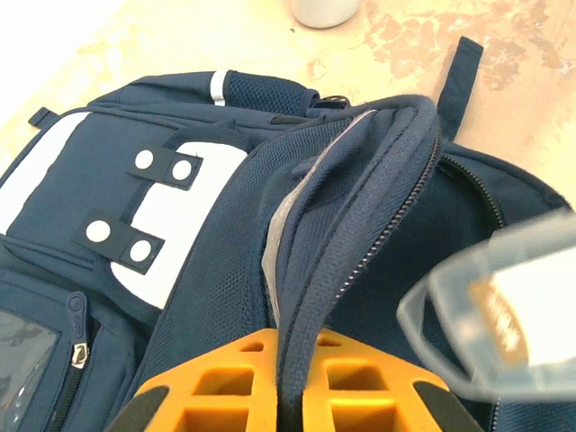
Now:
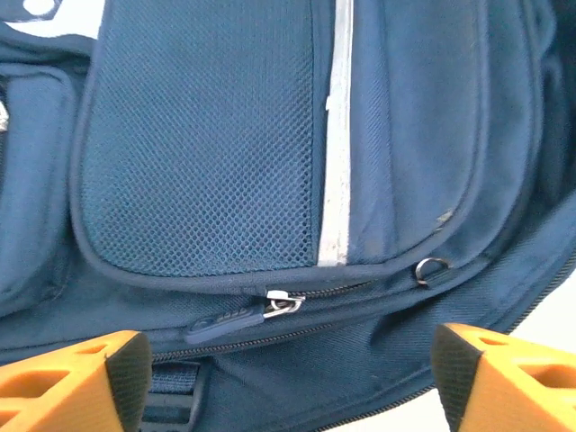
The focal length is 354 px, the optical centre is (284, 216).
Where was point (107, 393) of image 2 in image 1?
on the gripper
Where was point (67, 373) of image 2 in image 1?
on the gripper
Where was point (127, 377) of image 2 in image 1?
on the gripper
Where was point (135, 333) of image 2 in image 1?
on the gripper
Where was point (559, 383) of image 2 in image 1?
on the gripper
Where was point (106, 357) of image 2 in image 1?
on the gripper
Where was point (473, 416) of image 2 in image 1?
on the gripper
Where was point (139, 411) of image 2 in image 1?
on the gripper
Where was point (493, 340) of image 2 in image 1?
on the gripper
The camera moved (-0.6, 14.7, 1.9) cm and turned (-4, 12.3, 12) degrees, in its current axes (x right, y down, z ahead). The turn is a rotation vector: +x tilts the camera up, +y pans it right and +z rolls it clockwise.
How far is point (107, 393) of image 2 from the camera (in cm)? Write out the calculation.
Same point in image 1: it moves with the camera, so can't triangulate
Depth by eye ≈ 7.5 cm
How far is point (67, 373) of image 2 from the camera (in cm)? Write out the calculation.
Same point in image 1: it moves with the camera, so can't triangulate
Depth by eye ≈ 7.0 cm
